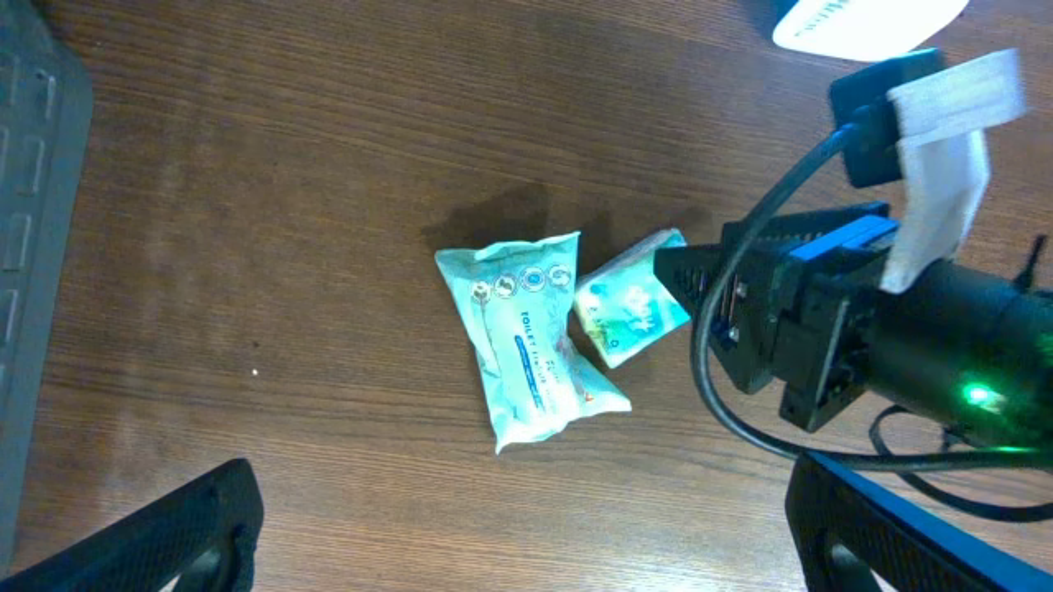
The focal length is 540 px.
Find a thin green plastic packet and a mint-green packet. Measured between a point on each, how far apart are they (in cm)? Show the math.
Thin green plastic packet: pixel (510, 280), depth ≈ 29.5 cm
Mint-green packet: pixel (627, 306), depth ≈ 30.3 cm
Gap across the image ≈ 6.7 cm
Depth gap = 30.3 - 29.5 = 0.8 cm
Total distance = √(gap across the image² + depth gap²) = √(6.7² + 0.8²) = 6.7 cm
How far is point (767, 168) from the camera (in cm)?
34.2
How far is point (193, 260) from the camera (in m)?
0.30
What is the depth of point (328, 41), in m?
0.31
